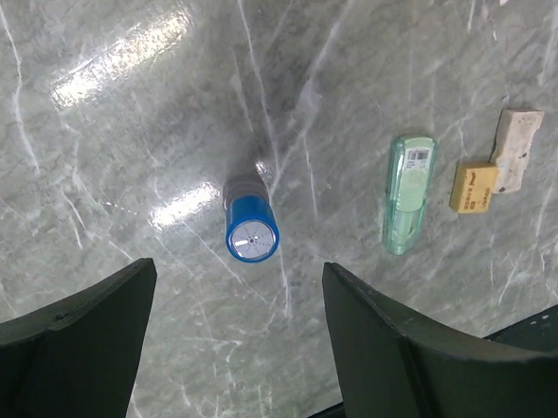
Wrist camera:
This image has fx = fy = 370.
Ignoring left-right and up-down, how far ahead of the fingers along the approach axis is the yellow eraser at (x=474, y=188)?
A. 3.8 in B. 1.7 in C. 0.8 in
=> A
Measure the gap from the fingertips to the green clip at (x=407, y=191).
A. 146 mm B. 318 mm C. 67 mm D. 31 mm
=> A
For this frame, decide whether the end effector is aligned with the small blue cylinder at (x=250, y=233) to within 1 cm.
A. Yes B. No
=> B
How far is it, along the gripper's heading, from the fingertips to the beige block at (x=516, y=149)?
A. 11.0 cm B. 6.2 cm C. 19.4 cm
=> A
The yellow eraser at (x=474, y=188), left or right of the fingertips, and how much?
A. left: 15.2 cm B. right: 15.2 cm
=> B
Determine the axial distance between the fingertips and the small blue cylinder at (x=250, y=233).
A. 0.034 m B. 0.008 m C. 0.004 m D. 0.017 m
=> A
